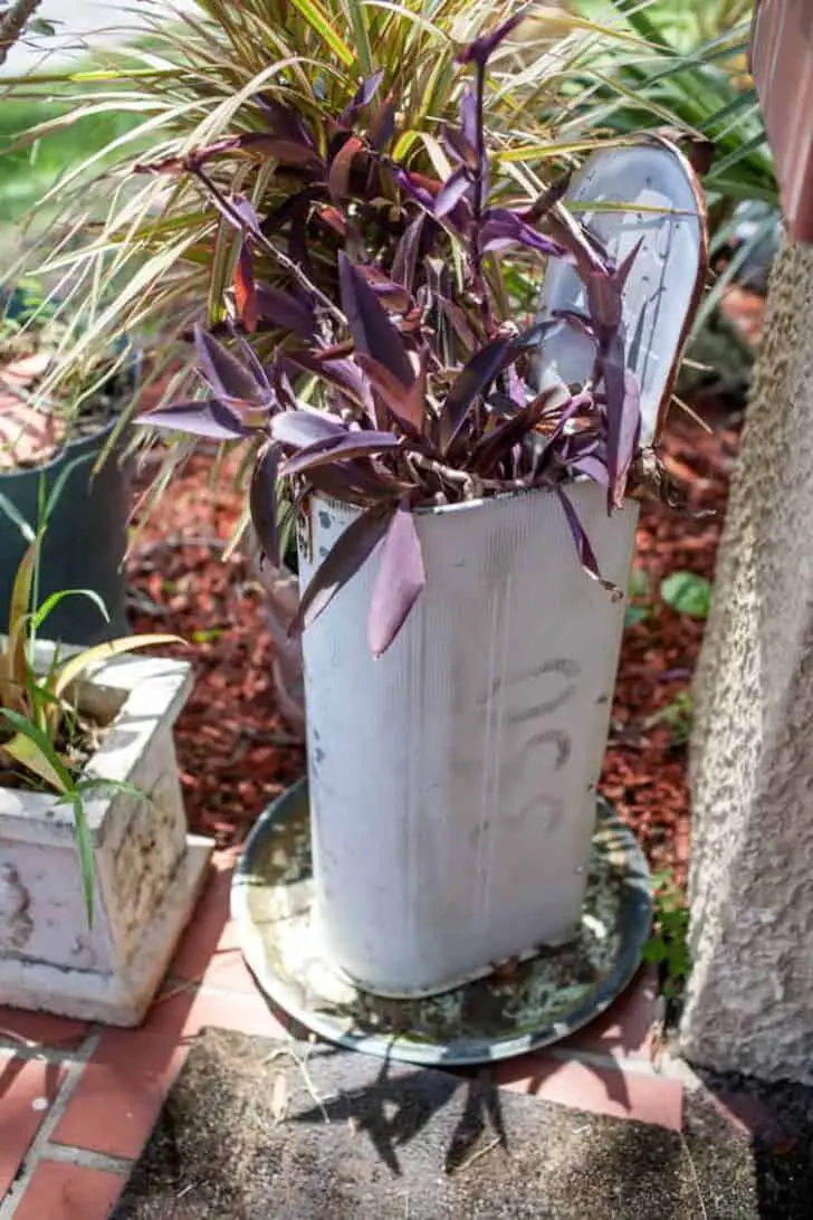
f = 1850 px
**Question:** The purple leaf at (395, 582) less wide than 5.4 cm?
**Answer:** Yes

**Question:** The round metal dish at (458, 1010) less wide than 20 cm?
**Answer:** No

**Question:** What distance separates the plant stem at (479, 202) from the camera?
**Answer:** ~125 cm

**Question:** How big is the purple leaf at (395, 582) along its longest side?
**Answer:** ~10 cm

